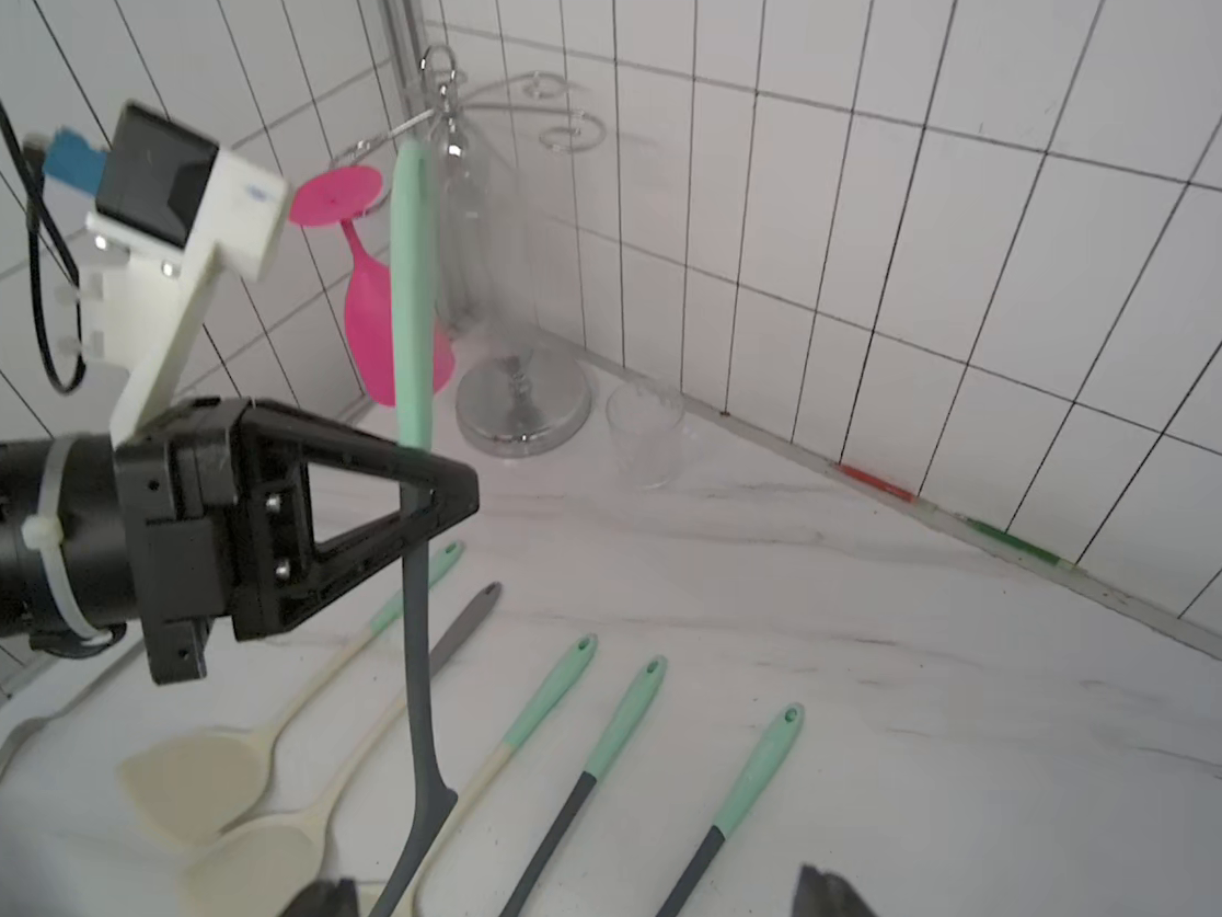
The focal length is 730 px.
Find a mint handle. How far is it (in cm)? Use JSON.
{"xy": [769, 754], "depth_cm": 54.0}
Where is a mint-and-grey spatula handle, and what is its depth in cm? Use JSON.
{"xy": [645, 685], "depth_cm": 58.3}
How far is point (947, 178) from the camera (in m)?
0.515
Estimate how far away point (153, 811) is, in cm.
51.9
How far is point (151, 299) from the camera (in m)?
0.218
